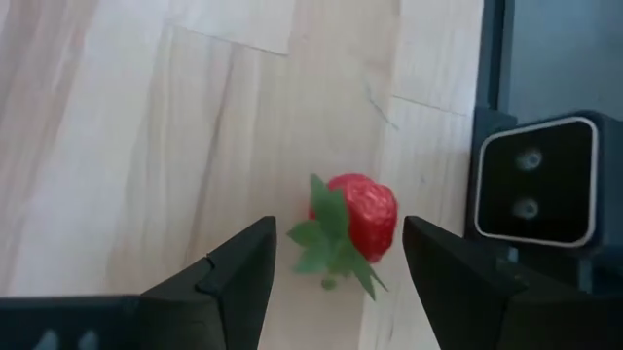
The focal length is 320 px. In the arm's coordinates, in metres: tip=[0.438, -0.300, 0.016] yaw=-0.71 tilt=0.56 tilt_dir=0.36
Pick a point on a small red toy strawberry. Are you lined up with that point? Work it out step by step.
Small red toy strawberry: at (359, 218)
Spot straight below the gripper: (341, 232)
Error right in the image ≈ 0.005 m
Error up in the image ≈ 0.005 m
Image right, in the arm's axes = (cos(yaw), sin(yaw)) = (cos(-0.71), sin(-0.71)) = (0.758, -0.652)
Image up, in the arm's axes = (-sin(yaw), cos(yaw)) = (0.652, 0.758)
Move = error right · image right + error up · image up = 0.005 · (0.758, -0.652) + 0.005 · (0.652, 0.758) = (0.007, 0.001) m
New position = tip + move = (0.438, -0.300) + (0.007, 0.001) = (0.445, -0.299) m
Length of the move = √(0.007² + 0.001²) = 0.007 m
Lined up (within 0.02 m)? 0.007 < 0.02, so yes
